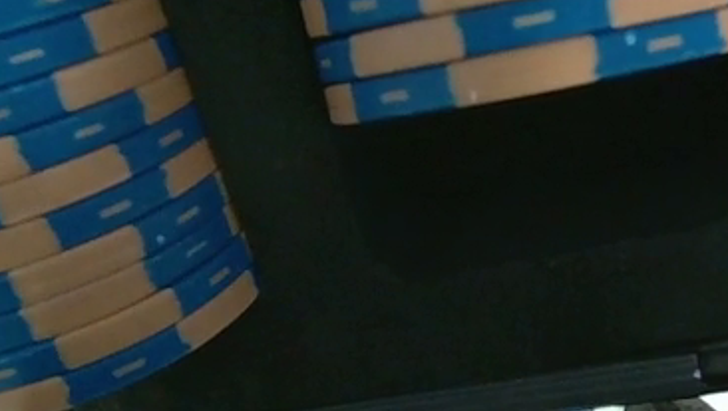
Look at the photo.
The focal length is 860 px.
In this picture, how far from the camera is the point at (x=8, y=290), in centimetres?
7.3
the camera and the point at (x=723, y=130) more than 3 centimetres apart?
Yep.
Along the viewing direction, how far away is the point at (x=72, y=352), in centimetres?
7.5
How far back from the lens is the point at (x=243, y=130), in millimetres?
81
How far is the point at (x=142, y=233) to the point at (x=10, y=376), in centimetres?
1.6
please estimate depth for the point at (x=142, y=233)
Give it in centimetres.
7.6
